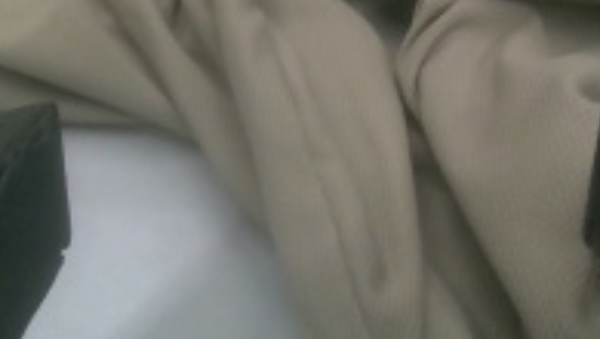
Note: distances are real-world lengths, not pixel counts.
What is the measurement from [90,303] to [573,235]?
0.091m

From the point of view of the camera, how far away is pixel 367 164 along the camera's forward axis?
0.454ft

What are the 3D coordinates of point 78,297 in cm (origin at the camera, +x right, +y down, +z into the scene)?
(-4.5, 2.6, 13.5)

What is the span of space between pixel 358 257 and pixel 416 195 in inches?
1.27

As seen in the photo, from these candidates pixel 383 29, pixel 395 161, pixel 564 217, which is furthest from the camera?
pixel 383 29

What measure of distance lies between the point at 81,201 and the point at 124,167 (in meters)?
0.012

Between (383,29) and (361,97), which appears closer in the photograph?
(361,97)

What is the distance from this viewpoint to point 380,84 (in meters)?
0.157

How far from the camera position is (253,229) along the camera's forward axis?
14.7 centimetres

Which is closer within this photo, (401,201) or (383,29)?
(401,201)

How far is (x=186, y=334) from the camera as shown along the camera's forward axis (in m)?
0.135

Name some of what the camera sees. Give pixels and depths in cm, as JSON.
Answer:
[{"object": "tan cloth", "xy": [349, 109], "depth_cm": 14.9}]

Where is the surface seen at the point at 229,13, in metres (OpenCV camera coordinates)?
(-0.017, -0.036, 0.153)

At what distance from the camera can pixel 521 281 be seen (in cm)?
11.4

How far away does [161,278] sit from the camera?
0.140 meters

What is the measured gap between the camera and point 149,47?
0.154 meters

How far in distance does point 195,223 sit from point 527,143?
2.79 inches

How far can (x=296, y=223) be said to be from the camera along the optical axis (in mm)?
120
